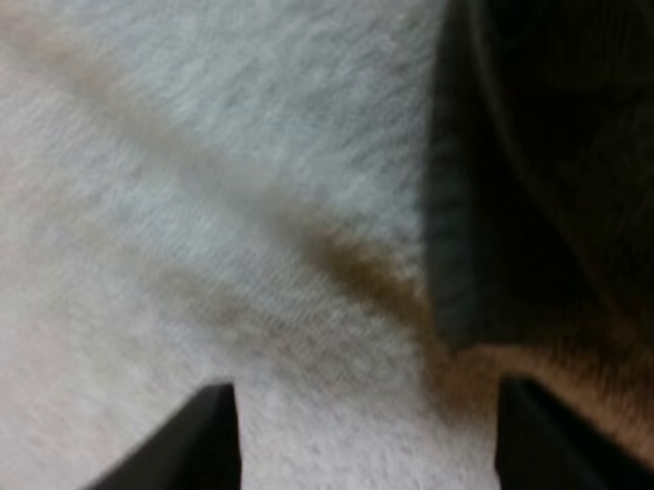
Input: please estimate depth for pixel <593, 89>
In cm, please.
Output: About 11.9 cm
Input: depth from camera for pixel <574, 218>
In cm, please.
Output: About 12.2 cm
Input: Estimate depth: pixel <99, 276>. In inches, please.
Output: About 7.6 in
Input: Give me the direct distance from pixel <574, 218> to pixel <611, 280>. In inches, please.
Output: About 0.6 in
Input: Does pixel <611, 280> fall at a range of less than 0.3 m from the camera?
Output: Yes
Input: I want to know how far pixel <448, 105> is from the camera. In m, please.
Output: About 0.128 m
